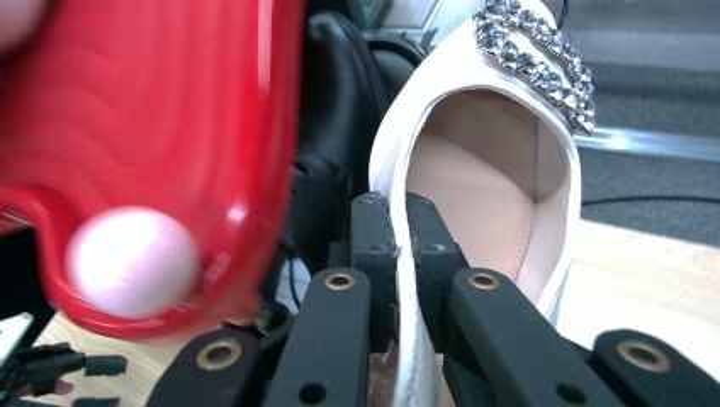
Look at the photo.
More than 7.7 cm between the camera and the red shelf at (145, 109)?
Yes
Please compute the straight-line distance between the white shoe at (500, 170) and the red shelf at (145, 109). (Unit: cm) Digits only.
15.8
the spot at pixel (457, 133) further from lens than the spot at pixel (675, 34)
No
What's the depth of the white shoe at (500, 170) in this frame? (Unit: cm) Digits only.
16.1
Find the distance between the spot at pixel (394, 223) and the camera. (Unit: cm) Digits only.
9.3
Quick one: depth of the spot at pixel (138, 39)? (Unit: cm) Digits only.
16.4
